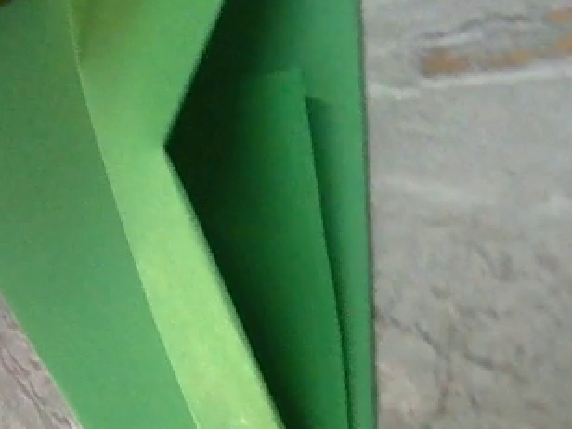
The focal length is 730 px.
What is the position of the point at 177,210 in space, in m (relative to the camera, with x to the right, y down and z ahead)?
(-0.014, 0.000, 0.090)

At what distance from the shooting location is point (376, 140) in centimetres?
7.7

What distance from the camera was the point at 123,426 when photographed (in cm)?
10.5

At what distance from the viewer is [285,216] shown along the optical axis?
83 millimetres

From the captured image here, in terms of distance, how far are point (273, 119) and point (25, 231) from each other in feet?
0.186

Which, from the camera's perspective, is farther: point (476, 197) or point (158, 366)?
point (158, 366)

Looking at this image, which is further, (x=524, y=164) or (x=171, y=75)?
(x=171, y=75)

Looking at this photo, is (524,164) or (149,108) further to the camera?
(149,108)

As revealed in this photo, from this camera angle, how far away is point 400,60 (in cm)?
7.5

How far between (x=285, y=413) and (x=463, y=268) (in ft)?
0.091

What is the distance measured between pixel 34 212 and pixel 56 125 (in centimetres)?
1.6

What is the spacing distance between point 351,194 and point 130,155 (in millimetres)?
33

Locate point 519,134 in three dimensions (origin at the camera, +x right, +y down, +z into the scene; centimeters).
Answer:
(2.0, -0.7, 6.8)

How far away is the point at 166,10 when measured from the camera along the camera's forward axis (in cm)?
8.9

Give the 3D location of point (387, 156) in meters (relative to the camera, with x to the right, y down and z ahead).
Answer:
(0.010, -0.006, 0.076)

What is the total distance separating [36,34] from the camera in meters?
0.110

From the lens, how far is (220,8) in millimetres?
84

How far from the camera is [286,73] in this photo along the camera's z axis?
8.2 centimetres

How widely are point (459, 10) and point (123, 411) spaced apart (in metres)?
0.071

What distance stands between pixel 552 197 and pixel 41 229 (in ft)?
0.261

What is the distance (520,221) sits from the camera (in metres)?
0.068
